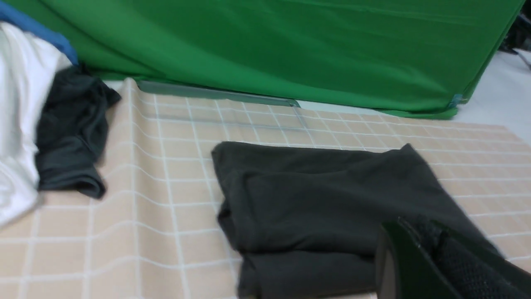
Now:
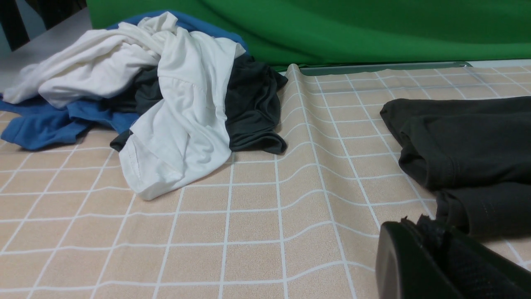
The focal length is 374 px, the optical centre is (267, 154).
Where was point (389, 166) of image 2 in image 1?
[208, 219]
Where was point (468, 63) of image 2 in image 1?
[298, 102]
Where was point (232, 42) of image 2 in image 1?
[55, 51]
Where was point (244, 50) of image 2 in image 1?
[69, 62]
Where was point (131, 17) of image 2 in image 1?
out of view
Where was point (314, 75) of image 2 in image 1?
[153, 93]
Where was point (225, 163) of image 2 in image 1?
[28, 209]
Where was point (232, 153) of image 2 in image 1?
[39, 195]
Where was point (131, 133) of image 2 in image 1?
out of view
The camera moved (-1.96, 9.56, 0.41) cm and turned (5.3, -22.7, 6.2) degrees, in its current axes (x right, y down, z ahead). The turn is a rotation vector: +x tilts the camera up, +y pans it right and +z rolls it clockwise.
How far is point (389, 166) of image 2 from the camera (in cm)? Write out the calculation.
Match in image 1: (208, 219)
Lens distortion: small
Corrected for the turn = (208, 219) rotated by (-5.3, 22.7, -6.2) degrees = (368, 255)
Shift in y = 255 - 166 = 89 px
Pixels from centre = 255 - 154 = 101 px
Depth = (focal length * move down - pixels from centre * move ahead) / shift = (374 * 9.56 - 101 * 0.41) / 89 = (3575.44 - 41.41) / 89 = 3534.03 / 89 = 39.7 cm
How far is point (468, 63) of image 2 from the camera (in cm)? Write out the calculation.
Match in image 1: (298, 102)
Lens distortion: small
Corrected for the turn = (298, 102) rotated by (-5.3, 22.7, -6.2) degrees = (455, 121)
Shift in y = 121 - 63 = 58 px
Pixels from centre = 121 - 154 = -33 px
Depth = (focal length * move down - pixels from centre * move ahead) / shift = (374 * 9.56 - (-33) * 0.41) / 58 = (3575.44 - (-13.53)) / 58 = 3588.97 / 58 = 61.9 cm
